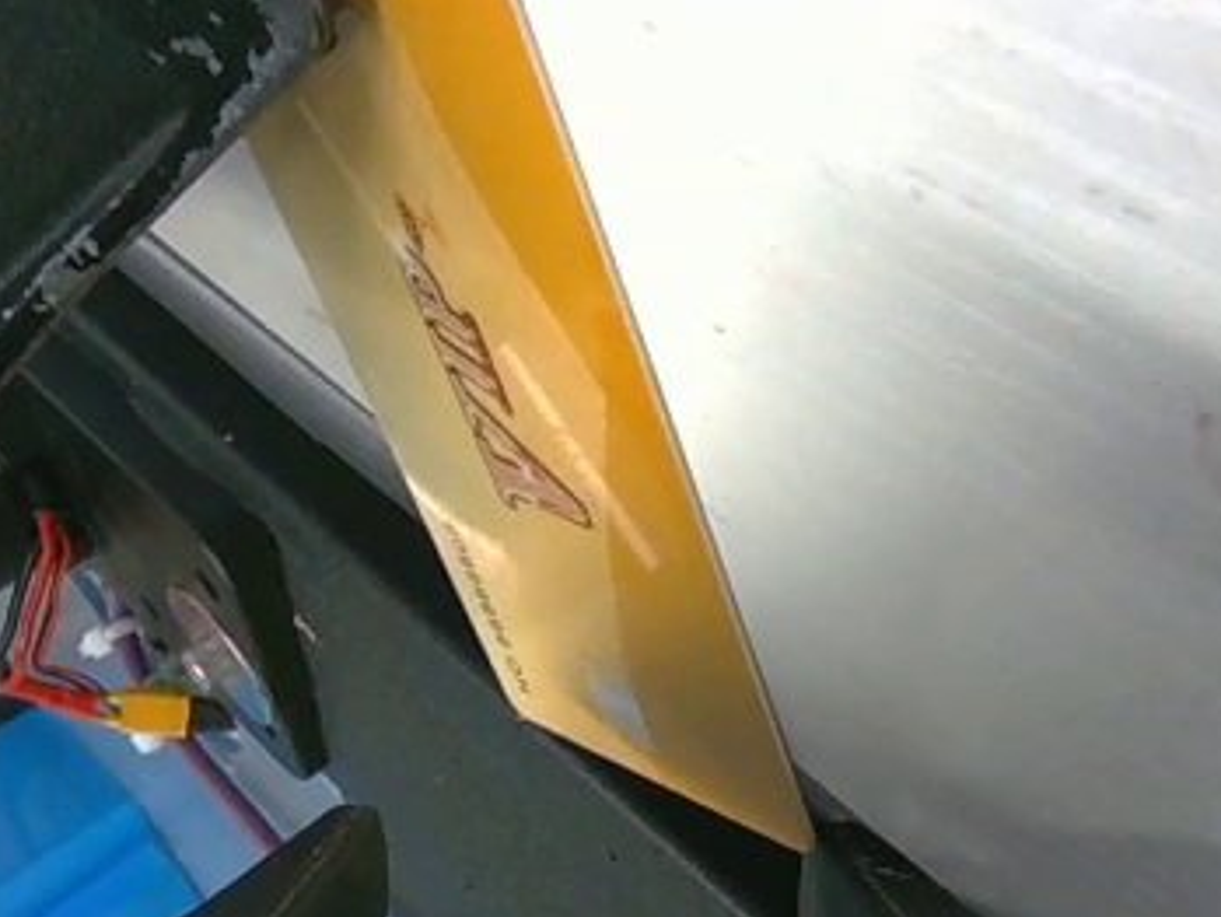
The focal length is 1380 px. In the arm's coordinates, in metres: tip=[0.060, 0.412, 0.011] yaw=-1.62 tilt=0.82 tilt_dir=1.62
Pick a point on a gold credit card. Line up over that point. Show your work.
Gold credit card: at (414, 159)
Going straight down, the gripper lands at: (669, 773)
Error right in the picture: about -0.033 m
Error up in the picture: about 0.062 m
Picture right, in the arm's axes = (cos(yaw), sin(yaw)) = (cos(-1.62), sin(-1.62)) = (-0.049, -0.999)
Picture up, in the arm's axes = (-sin(yaw), cos(yaw)) = (0.999, -0.049)
Move = error right * picture right + error up * picture up = -0.033 * (-0.049, -0.999) + 0.062 * (0.999, -0.049) = (0.064, 0.030) m
New position = tip + move = (0.060, 0.412) + (0.064, 0.030) = (0.124, 0.442) m
Length of the move = sqrt(0.064^2 + 0.030^2) = 0.071 m
Already lined up (within 0.02 m)? 0.071 >= 0.02, so no
